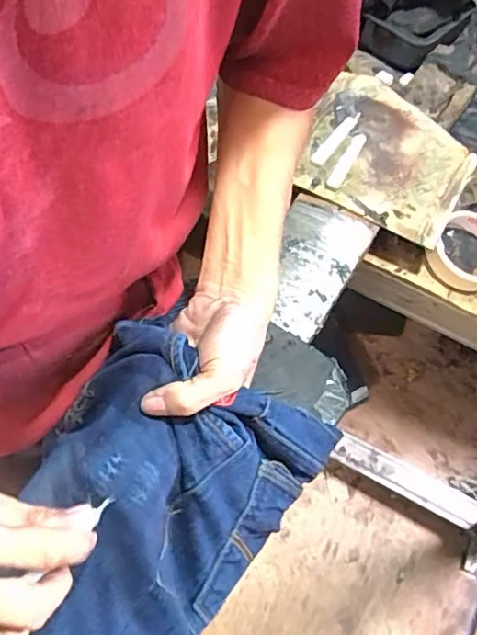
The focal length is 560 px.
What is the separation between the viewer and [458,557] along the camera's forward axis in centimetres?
129.6

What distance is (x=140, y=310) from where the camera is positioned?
476 mm

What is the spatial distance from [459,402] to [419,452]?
0.521ft

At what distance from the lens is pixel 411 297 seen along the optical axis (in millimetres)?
662

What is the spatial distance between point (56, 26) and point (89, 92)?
0.038 meters

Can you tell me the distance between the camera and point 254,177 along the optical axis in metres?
0.423

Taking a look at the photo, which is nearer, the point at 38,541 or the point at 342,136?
the point at 38,541

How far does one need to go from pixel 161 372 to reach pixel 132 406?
0.030m

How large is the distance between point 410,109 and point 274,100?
12.57 inches

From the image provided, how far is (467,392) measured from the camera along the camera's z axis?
1.395m

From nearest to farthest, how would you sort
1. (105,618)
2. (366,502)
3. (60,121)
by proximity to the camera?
1. (60,121)
2. (105,618)
3. (366,502)

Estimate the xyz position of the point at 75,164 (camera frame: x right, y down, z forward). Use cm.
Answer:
(-8.7, -8.2, 29.4)

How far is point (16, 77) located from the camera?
0.236 metres

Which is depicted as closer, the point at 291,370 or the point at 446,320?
the point at 291,370

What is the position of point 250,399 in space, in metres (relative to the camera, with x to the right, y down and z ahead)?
(0.008, 0.057, 0.396)

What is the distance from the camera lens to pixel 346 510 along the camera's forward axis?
52.31 inches

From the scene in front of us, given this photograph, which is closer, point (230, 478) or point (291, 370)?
point (230, 478)

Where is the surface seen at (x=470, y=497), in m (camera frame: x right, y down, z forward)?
(0.531, 0.412, 1.306)

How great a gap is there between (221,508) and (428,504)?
103.6 cm

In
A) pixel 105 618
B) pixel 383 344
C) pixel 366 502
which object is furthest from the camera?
pixel 383 344

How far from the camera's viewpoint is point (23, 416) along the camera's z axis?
451 millimetres

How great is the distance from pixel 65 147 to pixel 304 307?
0.327m

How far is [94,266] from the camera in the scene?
1.210ft
